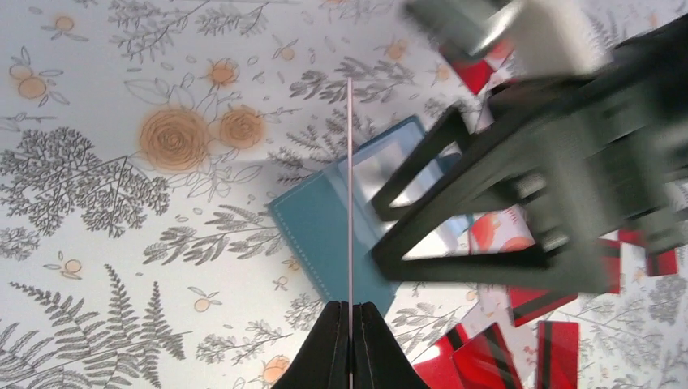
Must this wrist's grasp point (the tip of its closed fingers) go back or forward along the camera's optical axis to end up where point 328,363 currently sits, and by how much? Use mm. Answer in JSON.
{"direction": "back", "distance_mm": 34}

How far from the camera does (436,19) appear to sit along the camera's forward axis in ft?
0.51

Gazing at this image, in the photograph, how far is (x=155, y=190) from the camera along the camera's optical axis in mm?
213

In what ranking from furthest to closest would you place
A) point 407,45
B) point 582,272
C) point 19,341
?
point 407,45 → point 19,341 → point 582,272

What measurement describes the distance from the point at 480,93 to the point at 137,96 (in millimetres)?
268

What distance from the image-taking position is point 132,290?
0.20 meters

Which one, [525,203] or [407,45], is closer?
[525,203]

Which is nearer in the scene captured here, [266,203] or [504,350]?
[266,203]

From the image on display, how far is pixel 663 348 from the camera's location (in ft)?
1.22

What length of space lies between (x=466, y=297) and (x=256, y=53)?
0.813 feet

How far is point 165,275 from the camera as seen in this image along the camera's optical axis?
211mm

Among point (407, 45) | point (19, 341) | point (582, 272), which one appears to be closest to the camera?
point (582, 272)

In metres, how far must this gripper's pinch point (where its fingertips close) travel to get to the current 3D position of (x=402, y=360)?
0.04

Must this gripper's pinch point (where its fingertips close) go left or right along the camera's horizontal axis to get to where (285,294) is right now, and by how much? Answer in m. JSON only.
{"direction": "left", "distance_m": 0.042}

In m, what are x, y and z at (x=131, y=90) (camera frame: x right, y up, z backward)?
(-0.131, 0.063, -0.213)

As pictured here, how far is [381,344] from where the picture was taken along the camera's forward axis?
0.220ft

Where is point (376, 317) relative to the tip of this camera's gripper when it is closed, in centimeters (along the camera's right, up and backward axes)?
(0.5, 0.6, 1.5)

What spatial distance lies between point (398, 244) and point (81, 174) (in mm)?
187

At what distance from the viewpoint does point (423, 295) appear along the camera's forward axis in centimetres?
27.4

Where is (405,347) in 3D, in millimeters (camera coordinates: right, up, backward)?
(45, -116, -265)

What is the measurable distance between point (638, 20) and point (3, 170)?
0.60 metres

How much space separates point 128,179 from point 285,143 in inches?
3.88

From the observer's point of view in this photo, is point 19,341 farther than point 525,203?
Yes

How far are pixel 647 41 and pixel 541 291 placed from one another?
106mm

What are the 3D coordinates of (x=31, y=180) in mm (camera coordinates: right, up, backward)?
(-173, 7, -192)

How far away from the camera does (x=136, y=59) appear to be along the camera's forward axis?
21.5 centimetres

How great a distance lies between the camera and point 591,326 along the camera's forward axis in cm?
33.6
